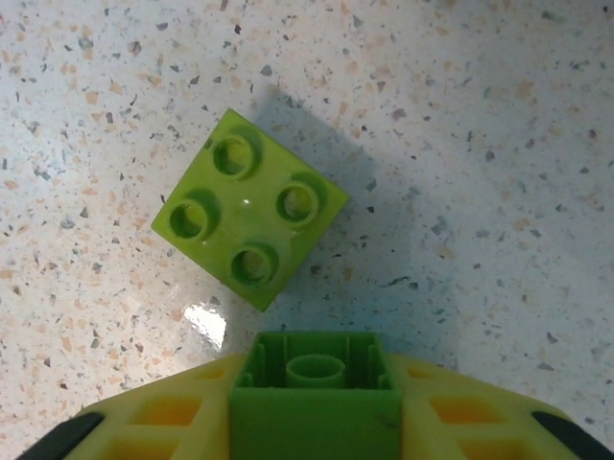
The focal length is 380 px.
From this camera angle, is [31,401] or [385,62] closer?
[385,62]

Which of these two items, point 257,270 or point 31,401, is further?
point 31,401

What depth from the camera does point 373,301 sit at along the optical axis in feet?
0.318

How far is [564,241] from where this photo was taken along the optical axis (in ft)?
0.296

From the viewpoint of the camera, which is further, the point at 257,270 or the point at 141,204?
the point at 141,204

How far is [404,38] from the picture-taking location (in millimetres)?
90

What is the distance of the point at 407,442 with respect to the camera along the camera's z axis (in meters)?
0.067

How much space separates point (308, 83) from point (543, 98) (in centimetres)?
5.6

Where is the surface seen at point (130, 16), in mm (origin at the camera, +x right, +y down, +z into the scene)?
(-46, -57, 97)

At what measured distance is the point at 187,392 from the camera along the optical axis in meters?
0.071

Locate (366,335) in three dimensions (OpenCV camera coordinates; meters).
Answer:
(0.014, 0.025, 0.092)

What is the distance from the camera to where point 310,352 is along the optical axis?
90 mm

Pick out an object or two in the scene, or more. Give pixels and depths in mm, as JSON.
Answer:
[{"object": "lime brick", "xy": [311, 388], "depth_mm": 74}]

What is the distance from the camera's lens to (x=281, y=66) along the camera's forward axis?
0.094 metres

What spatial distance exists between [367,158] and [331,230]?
0.066ft

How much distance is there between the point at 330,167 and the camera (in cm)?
9.5
